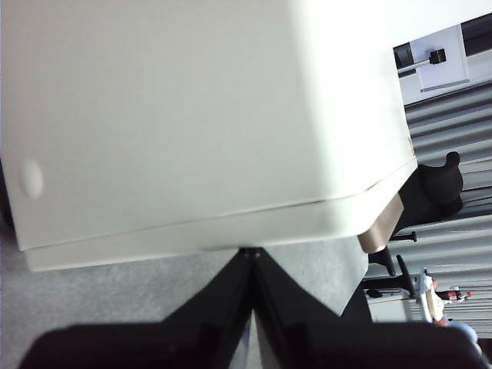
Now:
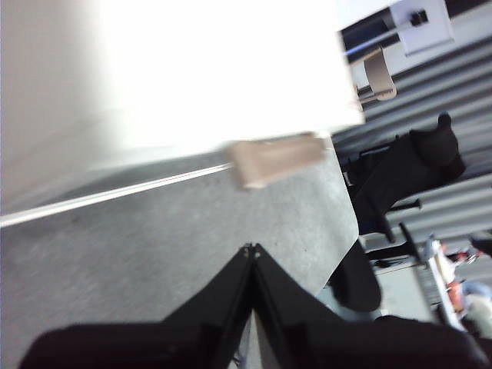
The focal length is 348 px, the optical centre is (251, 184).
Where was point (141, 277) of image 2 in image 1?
hidden
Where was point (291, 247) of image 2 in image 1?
[314, 277]
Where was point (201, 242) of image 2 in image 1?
hidden
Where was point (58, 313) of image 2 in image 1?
hidden
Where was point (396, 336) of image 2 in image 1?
on the gripper
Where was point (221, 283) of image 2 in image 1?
on the gripper
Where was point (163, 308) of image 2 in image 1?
hidden
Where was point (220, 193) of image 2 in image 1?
hidden
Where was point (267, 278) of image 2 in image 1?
on the gripper
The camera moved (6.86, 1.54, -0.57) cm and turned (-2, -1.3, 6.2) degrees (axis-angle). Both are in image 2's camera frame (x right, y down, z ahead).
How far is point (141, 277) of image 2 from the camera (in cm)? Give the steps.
Same point in image 1: hidden, so can't triangulate
Depth ≈ 33.8 cm
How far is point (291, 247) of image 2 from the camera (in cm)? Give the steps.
Same point in image 1: (314, 277)
Lens distortion: small
Corrected for the turn = (314, 277) rotated by (2, 1.3, -6.2) degrees = (331, 257)
Disparity in x = 331 - 291 = 40 px
Pixels from centre = 331 - 251 = 80 px
Depth = (focal length × move right - pixels from centre × move ahead) / disparity = (348 × 6.86 - 80 × (-0.57)) / 40 = (2387.28 - (-45.6)) / 40 = 2432.88 / 40 = 60.8 cm
